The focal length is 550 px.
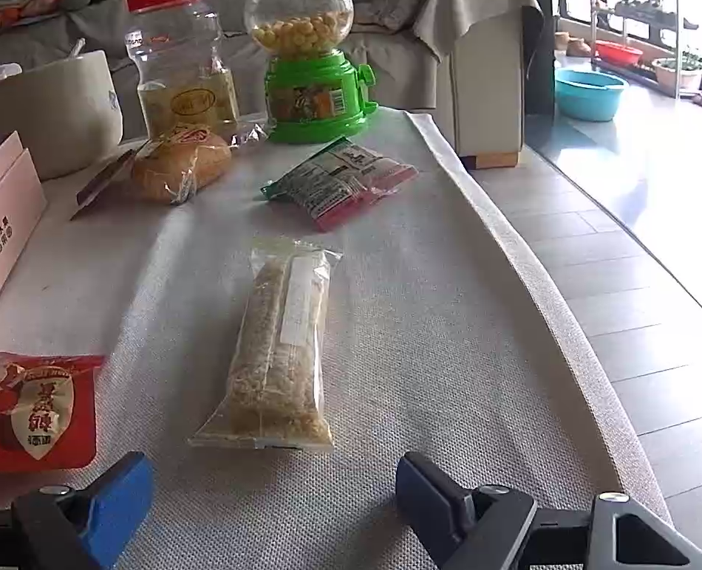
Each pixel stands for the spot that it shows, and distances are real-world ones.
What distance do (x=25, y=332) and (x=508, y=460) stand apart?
23.4cm

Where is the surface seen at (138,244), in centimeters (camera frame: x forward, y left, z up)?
(30.9, 12.5, 2.5)

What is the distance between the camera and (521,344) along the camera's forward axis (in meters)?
0.206

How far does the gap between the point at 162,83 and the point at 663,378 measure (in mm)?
942

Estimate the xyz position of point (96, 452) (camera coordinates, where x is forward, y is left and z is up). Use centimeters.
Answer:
(17.7, 9.1, -6.0)

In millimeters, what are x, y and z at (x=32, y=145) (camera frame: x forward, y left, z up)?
(404, 266, 126)

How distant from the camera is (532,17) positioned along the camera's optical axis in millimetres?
1453

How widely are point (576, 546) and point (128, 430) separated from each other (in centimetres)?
16.0

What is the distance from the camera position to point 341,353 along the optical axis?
8.45 inches

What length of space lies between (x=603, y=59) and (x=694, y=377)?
2.978m

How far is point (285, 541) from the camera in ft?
0.477

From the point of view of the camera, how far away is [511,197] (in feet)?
5.074

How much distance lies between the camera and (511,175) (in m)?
1.685

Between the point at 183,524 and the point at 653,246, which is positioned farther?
the point at 653,246

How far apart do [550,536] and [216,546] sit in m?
0.102

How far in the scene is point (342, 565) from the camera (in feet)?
0.452

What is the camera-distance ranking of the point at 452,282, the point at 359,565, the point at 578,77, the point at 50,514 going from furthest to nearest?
the point at 578,77 → the point at 452,282 → the point at 359,565 → the point at 50,514

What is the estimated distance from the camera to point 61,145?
0.418 m

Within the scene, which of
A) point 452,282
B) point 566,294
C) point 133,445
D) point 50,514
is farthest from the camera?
point 566,294

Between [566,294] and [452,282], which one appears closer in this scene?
[452,282]

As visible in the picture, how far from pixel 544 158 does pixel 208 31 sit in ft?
5.353

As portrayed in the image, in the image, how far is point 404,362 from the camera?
0.679ft
